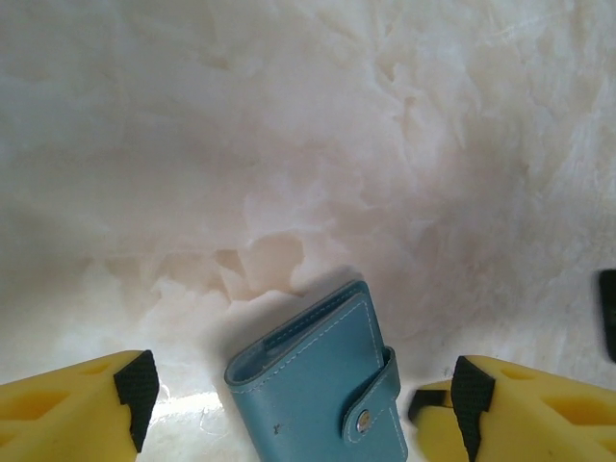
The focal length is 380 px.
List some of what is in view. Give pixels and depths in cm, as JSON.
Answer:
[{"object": "card holder", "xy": [294, 371], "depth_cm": 14.2}]

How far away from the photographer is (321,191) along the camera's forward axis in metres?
0.164

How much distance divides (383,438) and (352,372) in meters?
0.050

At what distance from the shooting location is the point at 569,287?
34.9cm

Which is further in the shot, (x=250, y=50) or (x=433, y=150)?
(x=433, y=150)

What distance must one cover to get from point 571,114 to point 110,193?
1.144ft

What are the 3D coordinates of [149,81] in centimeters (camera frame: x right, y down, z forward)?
(-4.8, -4.8, 11.9)

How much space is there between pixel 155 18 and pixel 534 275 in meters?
0.314

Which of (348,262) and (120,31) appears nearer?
(120,31)

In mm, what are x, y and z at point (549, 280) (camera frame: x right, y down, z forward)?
(211, 40, 320)

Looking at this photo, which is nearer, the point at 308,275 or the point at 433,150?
the point at 308,275

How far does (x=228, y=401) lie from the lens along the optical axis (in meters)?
0.150

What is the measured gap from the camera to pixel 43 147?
10.5 centimetres

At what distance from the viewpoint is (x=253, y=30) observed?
0.449 feet

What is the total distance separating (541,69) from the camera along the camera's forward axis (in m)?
0.267

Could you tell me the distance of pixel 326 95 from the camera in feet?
0.524

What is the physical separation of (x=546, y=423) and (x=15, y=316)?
5.07 inches

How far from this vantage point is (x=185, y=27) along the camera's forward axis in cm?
12.3
